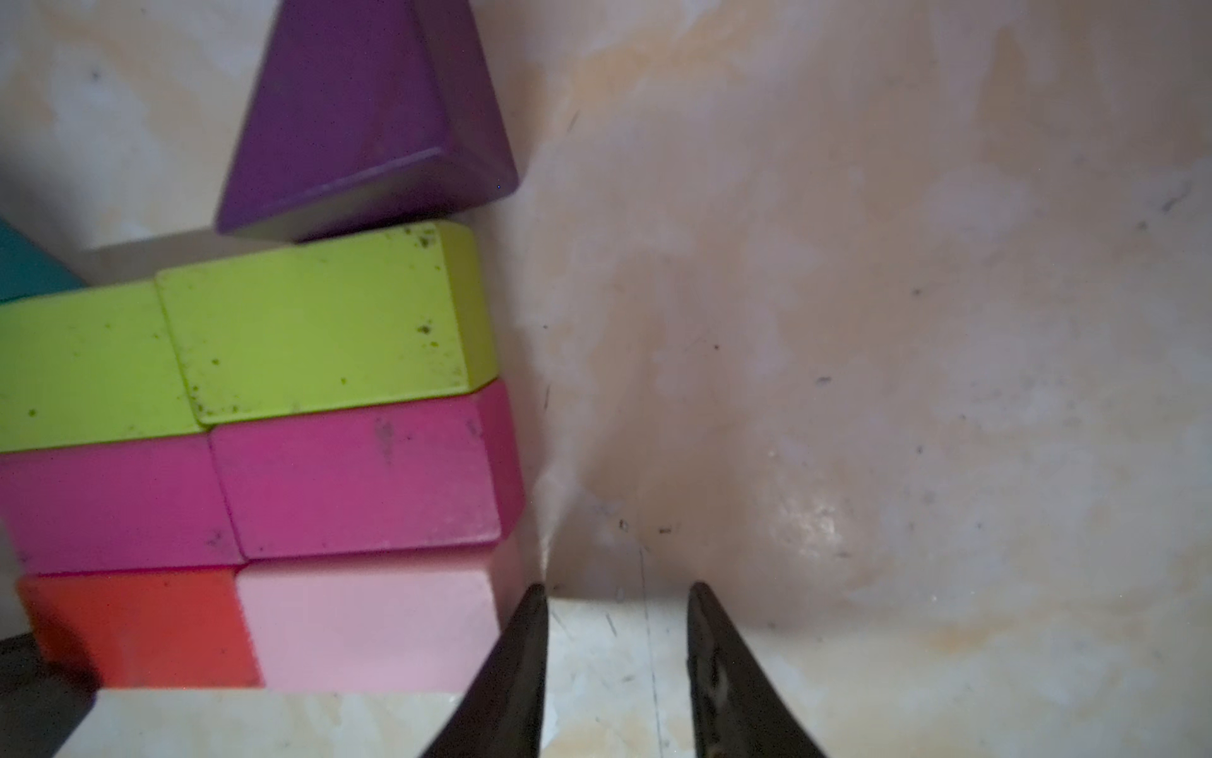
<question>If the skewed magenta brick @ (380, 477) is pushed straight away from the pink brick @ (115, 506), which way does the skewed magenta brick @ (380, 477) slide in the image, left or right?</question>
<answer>right</answer>
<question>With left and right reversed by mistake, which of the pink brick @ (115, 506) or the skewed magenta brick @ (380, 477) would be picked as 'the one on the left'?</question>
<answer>the skewed magenta brick</answer>
